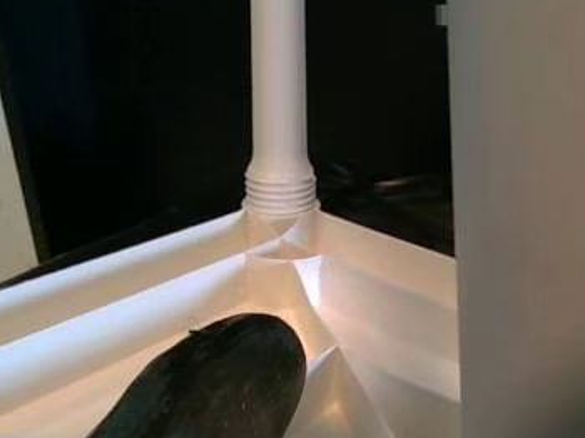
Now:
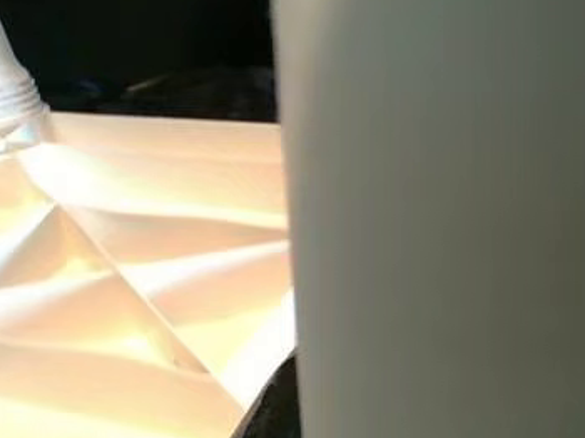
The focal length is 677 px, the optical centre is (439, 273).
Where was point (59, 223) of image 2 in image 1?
[320, 349]
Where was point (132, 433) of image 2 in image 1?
out of view
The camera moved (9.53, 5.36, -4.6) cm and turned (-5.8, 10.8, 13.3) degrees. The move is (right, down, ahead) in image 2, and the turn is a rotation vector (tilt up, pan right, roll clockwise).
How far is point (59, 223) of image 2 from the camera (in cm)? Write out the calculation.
Match in image 1: (320, 349)
Lens distortion: small
Without the rotation = (320, 349) rotated by (5.8, -10.8, -13.3) degrees = (199, 324)
Disparity in x = 199 − 59 = 140 px
Pixels from centre = 199 − 439 = -240 px
Depth = (focal length × move right − pixels from centre × move ahead) ÷ disparity = (677 × 9.53 − (-240) × (-4.6)) ÷ 140 = (6451.81 − 1104) ÷ 140 = 5347.81 ÷ 140 = 38.2 cm
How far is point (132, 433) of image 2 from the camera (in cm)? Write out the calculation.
Match in image 1: out of view, so can't triangulate
Estimated depth ≈ 22.8 cm
